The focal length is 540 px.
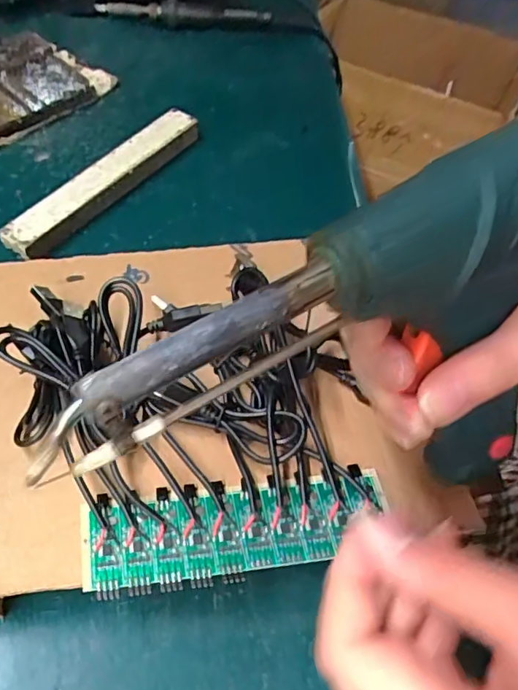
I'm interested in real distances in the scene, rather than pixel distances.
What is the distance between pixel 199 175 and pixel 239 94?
0.15 meters

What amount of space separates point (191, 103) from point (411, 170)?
0.77 m

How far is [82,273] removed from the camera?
332mm

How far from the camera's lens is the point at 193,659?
0.22 metres

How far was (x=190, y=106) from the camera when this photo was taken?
54.0 cm

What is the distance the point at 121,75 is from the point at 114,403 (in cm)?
49.9

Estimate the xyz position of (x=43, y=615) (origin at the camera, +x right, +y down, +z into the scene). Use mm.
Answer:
(-105, 131, 229)

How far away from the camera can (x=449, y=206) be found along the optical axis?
0.17m

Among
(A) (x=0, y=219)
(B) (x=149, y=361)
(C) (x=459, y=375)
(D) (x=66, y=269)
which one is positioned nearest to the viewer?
(B) (x=149, y=361)

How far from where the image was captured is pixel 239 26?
632 millimetres

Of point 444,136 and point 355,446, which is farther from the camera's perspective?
point 444,136

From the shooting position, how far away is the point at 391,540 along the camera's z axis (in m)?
0.17

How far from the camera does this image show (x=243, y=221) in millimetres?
447

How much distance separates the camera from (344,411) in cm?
29.1

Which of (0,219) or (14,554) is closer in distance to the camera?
(14,554)

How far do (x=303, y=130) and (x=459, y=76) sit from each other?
985 mm

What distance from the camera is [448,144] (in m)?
1.19

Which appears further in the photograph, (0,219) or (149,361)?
(0,219)

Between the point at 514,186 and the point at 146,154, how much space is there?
339mm

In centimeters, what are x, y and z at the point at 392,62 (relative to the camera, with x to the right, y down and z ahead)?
(27.6, -59.8, 136.4)

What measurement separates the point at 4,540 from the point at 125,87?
0.46m

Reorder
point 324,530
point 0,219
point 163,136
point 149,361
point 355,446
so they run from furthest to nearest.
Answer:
point 163,136
point 0,219
point 355,446
point 324,530
point 149,361

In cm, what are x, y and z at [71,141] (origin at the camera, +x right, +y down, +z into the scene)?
(-16.6, -16.8, 48.4)
